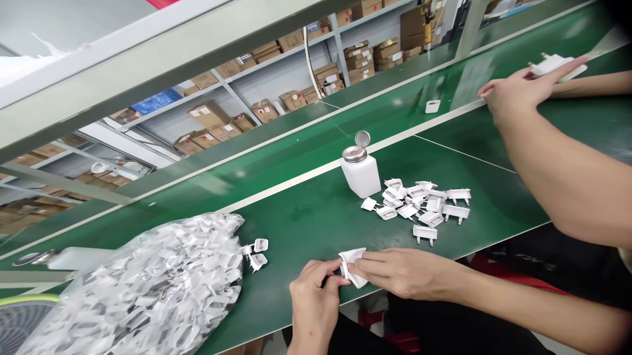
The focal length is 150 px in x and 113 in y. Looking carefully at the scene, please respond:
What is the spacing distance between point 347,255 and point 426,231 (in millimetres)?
147

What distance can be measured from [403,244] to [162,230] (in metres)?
0.57

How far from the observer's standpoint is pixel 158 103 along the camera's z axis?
92.70 inches

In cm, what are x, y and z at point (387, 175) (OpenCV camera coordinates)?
(19.4, -0.3, 40.7)

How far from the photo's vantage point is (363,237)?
311mm

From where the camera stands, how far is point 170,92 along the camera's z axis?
2.29 m

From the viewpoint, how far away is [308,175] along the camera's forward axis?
19.64 inches

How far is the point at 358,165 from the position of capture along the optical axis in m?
0.28

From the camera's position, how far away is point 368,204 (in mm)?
341

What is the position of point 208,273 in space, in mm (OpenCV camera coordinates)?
(-220, 271, 324)

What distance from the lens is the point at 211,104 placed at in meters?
2.82

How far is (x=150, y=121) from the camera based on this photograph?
3206mm

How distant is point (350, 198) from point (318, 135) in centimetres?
44.6

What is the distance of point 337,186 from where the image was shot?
0.42 metres

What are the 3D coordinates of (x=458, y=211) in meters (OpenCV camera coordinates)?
(0.257, 0.083, 0.273)

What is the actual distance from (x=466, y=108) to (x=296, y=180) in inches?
24.08

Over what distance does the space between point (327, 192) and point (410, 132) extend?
36.6 centimetres
